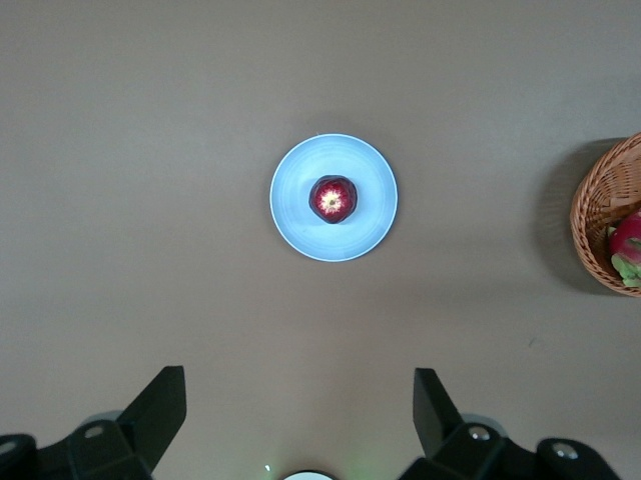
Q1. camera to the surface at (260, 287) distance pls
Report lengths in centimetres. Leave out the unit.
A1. 66.2

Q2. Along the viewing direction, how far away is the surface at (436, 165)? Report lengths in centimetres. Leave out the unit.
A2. 61.8

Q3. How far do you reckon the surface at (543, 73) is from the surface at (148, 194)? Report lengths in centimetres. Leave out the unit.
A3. 65.6

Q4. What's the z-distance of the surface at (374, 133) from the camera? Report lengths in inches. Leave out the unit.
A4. 24.2

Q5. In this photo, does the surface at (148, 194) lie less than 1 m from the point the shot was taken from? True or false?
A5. True.

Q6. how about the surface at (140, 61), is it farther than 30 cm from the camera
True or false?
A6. True.

